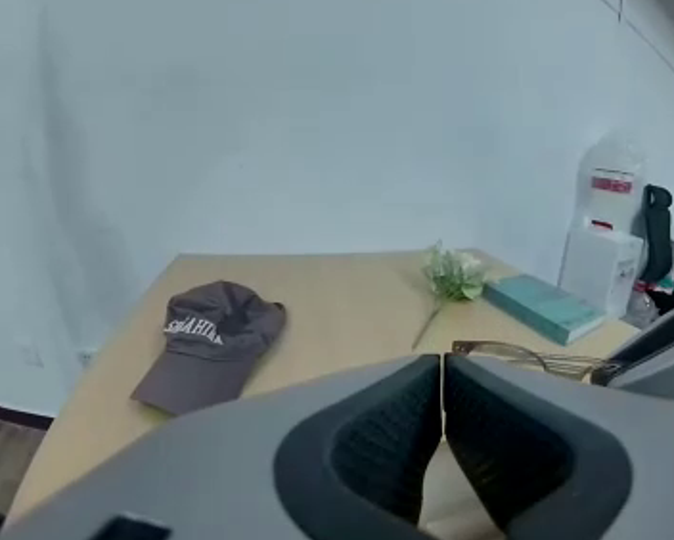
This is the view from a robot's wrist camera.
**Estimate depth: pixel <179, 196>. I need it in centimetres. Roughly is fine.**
92 cm

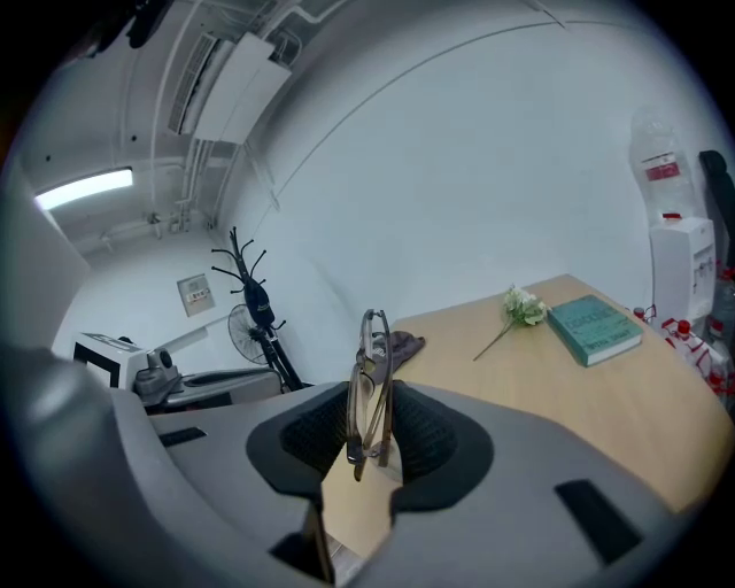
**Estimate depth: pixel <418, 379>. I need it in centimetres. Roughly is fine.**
51 cm

